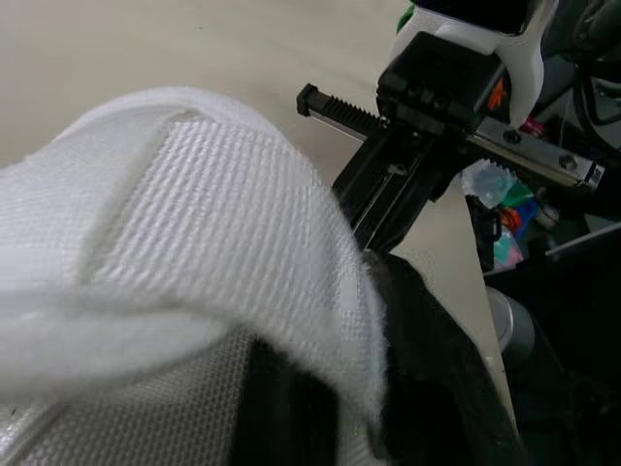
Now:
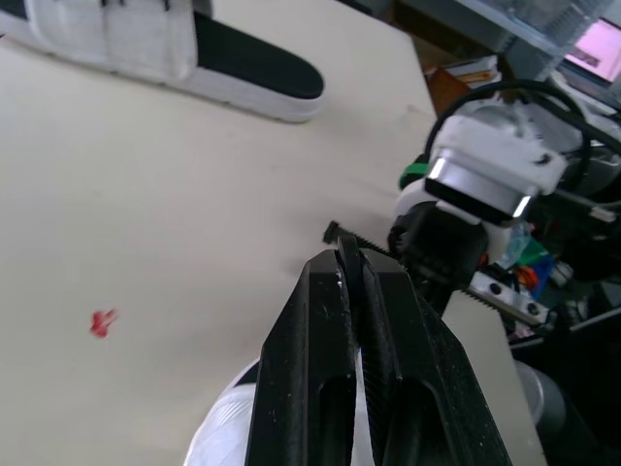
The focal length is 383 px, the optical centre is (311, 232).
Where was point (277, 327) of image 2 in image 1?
on the gripper
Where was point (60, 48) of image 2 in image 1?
out of view
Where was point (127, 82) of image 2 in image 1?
out of view
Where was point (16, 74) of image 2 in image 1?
out of view
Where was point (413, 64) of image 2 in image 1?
out of view
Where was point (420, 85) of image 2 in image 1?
out of view
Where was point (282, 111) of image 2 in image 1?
out of view
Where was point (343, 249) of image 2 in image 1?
on the gripper
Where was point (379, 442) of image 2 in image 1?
on the gripper
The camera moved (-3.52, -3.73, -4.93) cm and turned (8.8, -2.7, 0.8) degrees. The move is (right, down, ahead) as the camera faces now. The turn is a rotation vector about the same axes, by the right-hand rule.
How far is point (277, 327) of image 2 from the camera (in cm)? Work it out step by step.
Match in image 1: it moves with the camera, so can't triangulate
Depth ≈ 7.0 cm
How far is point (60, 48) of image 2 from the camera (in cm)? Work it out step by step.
Match in image 1: out of view, so can't triangulate
Depth ≈ 24.9 cm
